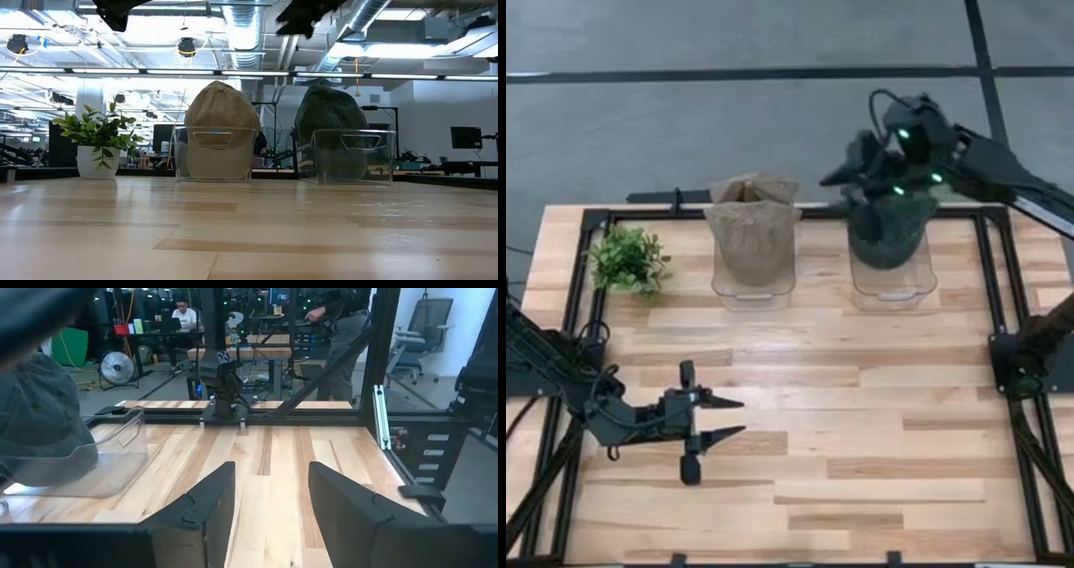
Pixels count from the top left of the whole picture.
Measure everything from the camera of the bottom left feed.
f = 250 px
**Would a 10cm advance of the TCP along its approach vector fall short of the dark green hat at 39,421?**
yes

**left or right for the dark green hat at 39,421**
Left for the dark green hat at 39,421.

